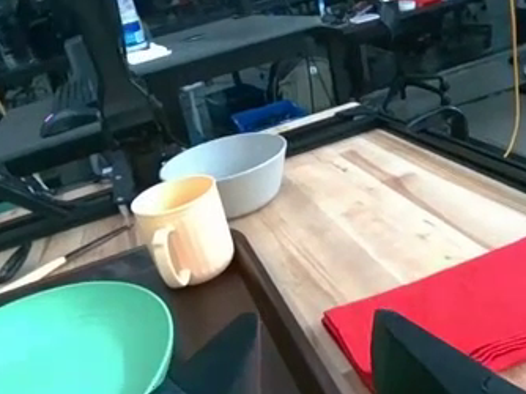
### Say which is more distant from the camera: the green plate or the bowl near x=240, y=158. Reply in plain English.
I'd go with the bowl.

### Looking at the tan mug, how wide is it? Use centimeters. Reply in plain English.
Around 8.0cm across.

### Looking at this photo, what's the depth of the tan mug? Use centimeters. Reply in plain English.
I'd estimate 47.5cm.

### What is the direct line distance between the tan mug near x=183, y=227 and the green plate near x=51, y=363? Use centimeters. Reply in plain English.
Best guess: 16.9cm.

